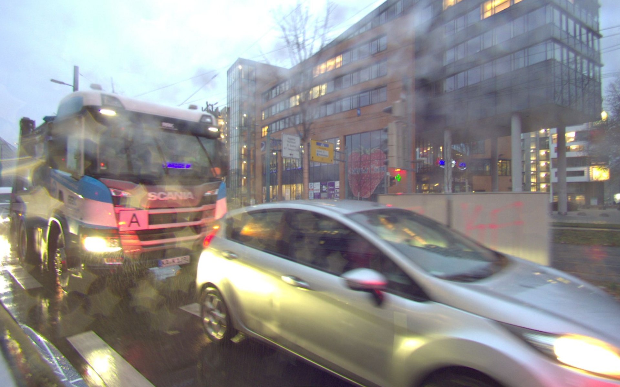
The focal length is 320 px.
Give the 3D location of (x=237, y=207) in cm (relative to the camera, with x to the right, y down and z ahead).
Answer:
(-74, 16, 350)

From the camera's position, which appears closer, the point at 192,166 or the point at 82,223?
the point at 82,223

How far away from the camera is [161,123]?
5.06 m

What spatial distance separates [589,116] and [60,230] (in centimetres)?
4357

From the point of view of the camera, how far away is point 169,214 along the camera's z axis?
16.5ft

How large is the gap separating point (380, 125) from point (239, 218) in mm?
39171

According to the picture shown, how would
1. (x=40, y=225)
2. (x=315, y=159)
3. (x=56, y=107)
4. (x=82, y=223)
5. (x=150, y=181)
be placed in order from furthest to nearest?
(x=315, y=159)
(x=40, y=225)
(x=56, y=107)
(x=150, y=181)
(x=82, y=223)

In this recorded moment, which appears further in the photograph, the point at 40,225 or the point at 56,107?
the point at 40,225

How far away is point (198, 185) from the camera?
5573mm

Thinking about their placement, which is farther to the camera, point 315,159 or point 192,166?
point 315,159

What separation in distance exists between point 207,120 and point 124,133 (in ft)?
6.10

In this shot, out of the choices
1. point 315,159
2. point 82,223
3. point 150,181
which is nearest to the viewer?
point 82,223

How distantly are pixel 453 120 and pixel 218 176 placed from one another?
36.3 meters

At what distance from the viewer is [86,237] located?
4.46 meters

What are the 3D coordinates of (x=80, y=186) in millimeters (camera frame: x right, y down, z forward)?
(-3109, -73, 4458)

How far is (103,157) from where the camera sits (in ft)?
18.4

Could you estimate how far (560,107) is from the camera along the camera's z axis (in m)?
29.7

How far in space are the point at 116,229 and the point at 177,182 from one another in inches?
43.3

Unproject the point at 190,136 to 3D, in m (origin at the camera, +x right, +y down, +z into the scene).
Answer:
(-2.29, -1.08, 6.42)

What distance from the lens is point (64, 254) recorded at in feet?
16.6

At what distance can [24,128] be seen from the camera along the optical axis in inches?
291

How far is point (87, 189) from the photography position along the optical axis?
14.4ft

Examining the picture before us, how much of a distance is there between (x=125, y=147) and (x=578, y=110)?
39422mm
